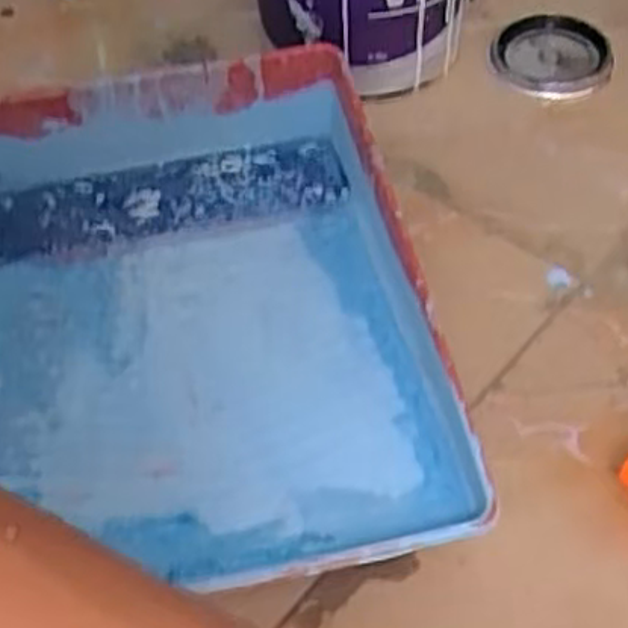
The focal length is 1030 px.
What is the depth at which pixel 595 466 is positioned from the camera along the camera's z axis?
1.939ft

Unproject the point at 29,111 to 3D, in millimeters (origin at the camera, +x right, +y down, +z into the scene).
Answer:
(-192, -137, 685)

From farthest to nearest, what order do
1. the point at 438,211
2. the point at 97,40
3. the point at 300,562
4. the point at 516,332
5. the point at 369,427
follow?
the point at 97,40, the point at 438,211, the point at 516,332, the point at 369,427, the point at 300,562

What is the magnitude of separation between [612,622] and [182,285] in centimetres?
31.5

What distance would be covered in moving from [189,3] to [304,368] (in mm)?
469

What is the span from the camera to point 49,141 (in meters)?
0.72

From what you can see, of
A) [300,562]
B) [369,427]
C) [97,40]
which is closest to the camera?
[300,562]

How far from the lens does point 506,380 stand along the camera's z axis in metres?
0.63

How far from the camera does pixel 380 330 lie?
619mm

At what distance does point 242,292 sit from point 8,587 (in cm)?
37.7

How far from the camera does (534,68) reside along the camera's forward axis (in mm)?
807

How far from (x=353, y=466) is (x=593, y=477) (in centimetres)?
14.1

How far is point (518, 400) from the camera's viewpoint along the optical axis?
619 mm

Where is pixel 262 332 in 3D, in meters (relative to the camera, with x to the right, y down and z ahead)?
(-0.031, 0.011, 0.624)

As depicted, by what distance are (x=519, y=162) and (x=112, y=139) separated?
0.30 metres

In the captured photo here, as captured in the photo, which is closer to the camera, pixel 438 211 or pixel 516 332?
pixel 516 332

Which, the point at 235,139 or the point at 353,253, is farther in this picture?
the point at 235,139

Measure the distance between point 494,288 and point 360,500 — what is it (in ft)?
0.65

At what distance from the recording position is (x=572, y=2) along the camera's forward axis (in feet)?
2.91

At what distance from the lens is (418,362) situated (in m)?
0.60

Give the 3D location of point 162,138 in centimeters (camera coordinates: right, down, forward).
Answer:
(-10.9, -12.6, 73.0)

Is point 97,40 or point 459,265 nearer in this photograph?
point 459,265

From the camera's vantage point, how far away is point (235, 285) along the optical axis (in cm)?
65.5
